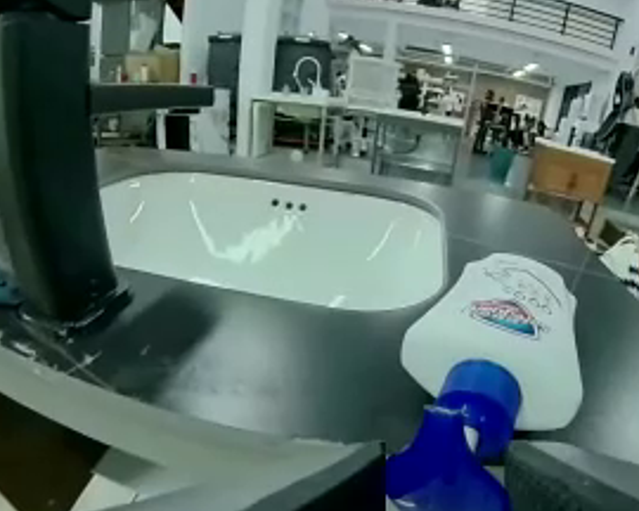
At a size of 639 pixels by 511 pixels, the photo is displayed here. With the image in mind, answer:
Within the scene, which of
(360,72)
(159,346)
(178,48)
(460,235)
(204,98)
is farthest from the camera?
(178,48)

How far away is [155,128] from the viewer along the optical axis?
3.264 meters

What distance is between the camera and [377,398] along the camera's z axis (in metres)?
0.152

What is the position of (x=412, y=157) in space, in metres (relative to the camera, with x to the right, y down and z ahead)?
(0.825, -0.923, 3.194)

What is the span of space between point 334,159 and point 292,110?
23.31 inches

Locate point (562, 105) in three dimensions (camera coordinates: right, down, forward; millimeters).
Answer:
(3207, -2201, 4001)

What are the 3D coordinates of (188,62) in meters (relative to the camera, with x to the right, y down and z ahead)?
(-1.392, -1.888, 3.507)

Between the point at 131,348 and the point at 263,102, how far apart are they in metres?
3.286

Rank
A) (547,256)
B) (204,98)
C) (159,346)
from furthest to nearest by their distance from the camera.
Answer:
(547,256) → (204,98) → (159,346)

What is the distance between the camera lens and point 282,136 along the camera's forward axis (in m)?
3.401

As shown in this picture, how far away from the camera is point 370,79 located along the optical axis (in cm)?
317.8

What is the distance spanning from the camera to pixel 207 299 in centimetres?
22.8

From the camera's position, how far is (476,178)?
3.356m

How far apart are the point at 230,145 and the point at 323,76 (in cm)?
104.6

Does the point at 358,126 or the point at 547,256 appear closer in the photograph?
the point at 547,256

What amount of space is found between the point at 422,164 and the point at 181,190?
2.937 meters

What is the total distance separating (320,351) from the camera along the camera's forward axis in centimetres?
18.4

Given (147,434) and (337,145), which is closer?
(147,434)

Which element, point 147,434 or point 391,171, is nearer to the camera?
point 147,434

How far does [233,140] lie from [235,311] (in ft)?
11.477

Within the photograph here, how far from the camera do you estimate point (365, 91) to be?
3.216 m

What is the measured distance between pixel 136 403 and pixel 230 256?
329 millimetres

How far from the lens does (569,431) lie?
4.99 inches
